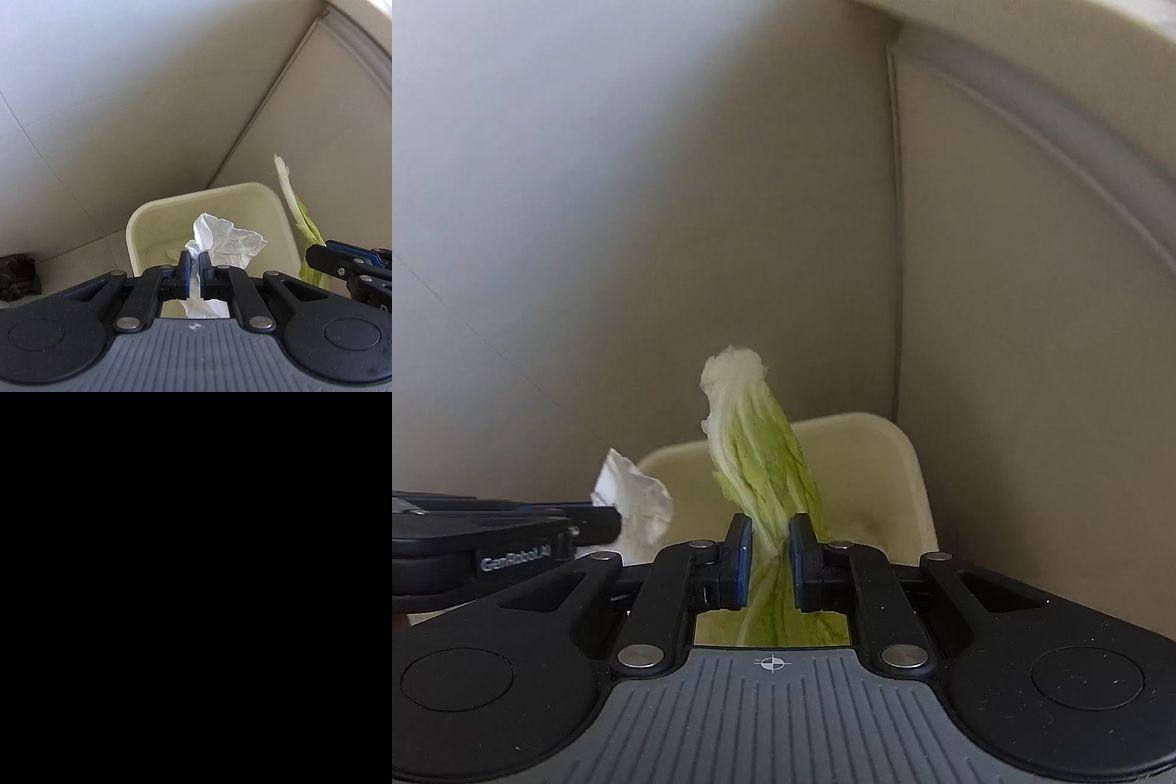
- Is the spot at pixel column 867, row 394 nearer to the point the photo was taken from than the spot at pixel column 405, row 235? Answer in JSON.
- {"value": false}
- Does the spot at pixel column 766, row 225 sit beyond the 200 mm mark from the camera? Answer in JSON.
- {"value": true}
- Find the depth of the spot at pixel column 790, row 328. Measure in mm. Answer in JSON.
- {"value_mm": 387}
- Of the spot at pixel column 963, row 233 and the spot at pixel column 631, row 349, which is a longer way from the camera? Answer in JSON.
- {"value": "spot at pixel column 631, row 349"}
